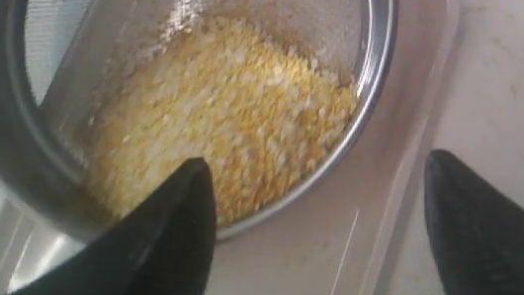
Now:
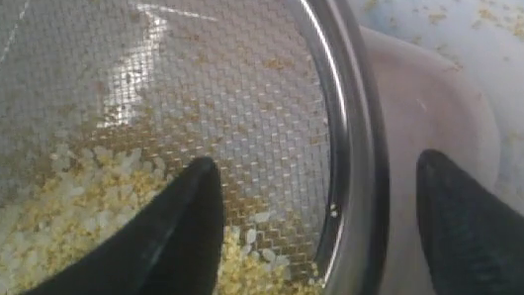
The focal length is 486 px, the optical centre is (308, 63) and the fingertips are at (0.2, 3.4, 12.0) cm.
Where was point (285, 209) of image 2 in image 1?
[332, 53]
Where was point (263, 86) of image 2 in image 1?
out of view
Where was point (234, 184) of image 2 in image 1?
[300, 41]
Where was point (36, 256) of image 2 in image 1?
[189, 74]
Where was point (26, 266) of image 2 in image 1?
[184, 78]
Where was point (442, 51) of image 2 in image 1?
out of view
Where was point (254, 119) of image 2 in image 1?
[311, 3]
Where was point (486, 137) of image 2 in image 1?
[452, 9]
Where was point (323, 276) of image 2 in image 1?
[357, 81]
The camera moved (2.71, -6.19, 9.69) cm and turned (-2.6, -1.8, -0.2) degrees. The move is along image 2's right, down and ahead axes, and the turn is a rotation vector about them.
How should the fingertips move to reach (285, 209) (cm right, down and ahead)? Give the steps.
Match in image 1: (332, 53)
Lens distortion: small
With the camera's turn undone = (332, 53) rotated by (2.6, 1.8, 0.2) degrees = (347, 31)
Disparity in y = 31 - 209 = -178 px
Pixels from centre = 31 - 63 = -32 px
Depth = (focal length * move down - pixels from centre * move ahead) / disparity = (486 * (-6.19) - (-32) * 9.69) / (-178) = (-3008.34 - (-310.08)) / (-178) = -2698.26 / (-178) = 15.2 cm
Right of the camera = (x - centre x) * depth / focal length = (285 - 308) * 15.2 / 486 = -0.7 cm
Down from the camera = (y - centre y) * depth / focal length = (209 - 63) * 15.2 / 486 = 4.6 cm
Offset = (right, down, depth) - fingertips = (-0.7, 4.6, 15.2) - (0.2, 3.4, 12.0) = (-0.9, 1.2, 3.2) cm
Is that point where the fingertips would close? no
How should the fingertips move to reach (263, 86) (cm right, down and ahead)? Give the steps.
Match in image 1: out of view, so can't triangulate
Depth ~ 16.0 cm
Right of the camera = (x - centre x) * depth / focal length = (263 - 308) * 16.0 / 486 = -1.5 cm
Down from the camera = (y - centre y) * depth / focal length = (86 - 63) * 16.0 / 486 = 0.8 cm
Offset = (right, down, depth) - fingertips = (-1.5, 0.8, 16.0) - (0.2, 3.4, 12.0) = (-1.7, -2.6, 4.0) cm
Is that point where the fingertips would close? no
